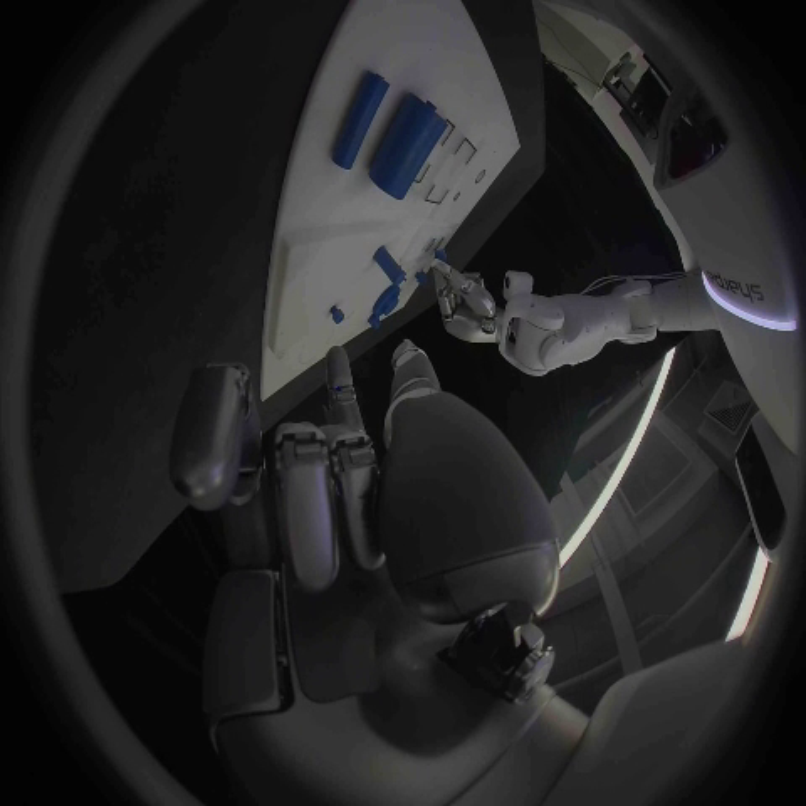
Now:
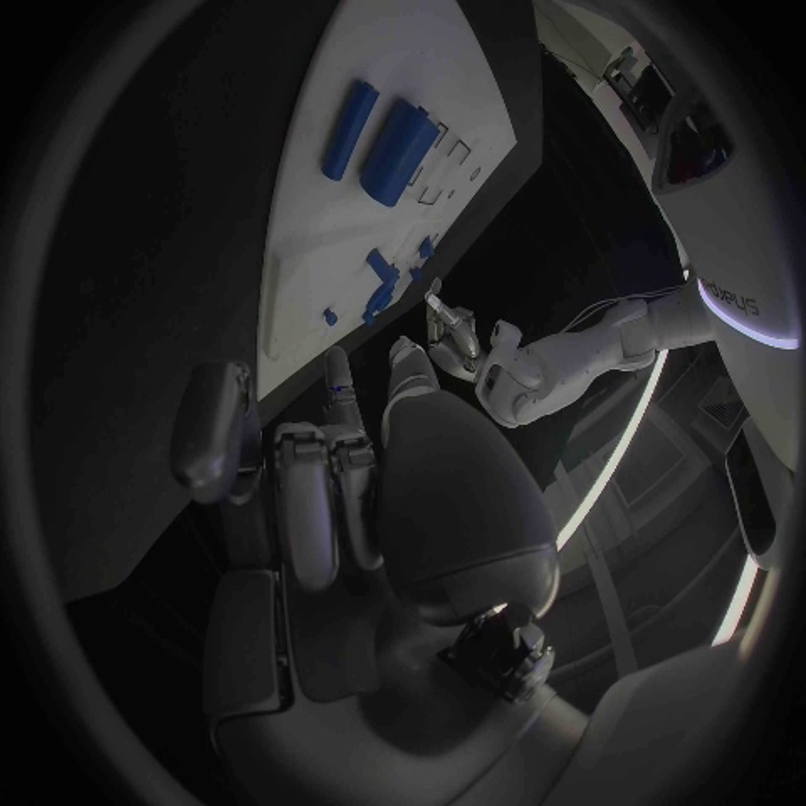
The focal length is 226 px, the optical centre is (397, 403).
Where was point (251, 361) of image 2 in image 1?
[253, 360]
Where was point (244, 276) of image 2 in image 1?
[251, 265]
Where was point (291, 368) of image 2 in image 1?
[296, 369]
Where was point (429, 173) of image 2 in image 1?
[435, 171]
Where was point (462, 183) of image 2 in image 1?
[468, 185]
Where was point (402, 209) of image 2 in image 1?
[409, 206]
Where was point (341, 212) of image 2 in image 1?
[350, 206]
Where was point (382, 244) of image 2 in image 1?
[389, 242]
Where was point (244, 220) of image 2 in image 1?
[253, 206]
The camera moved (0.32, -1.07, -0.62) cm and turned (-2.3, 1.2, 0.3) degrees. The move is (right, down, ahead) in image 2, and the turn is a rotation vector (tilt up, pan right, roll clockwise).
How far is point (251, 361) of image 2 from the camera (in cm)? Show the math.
In image 1: (253, 360)
Lens distortion: too large to triangulate
Depth by eye ~ 22.0 cm
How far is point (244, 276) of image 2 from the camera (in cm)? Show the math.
In image 1: (251, 265)
Lens distortion: too large to triangulate
Depth by eye ~ 13.5 cm
